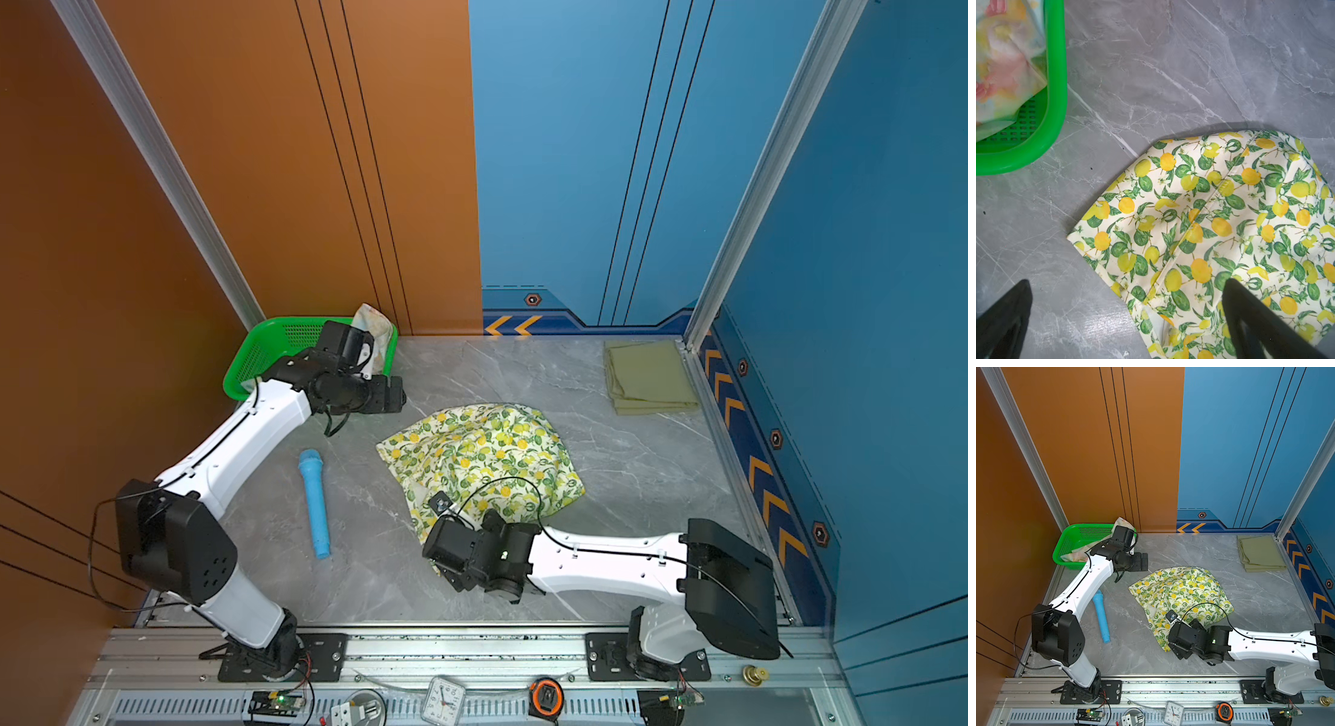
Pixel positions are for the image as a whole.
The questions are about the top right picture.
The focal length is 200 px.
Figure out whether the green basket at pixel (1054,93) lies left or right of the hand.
left
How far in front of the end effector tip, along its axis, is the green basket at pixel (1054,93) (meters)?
0.129 meters
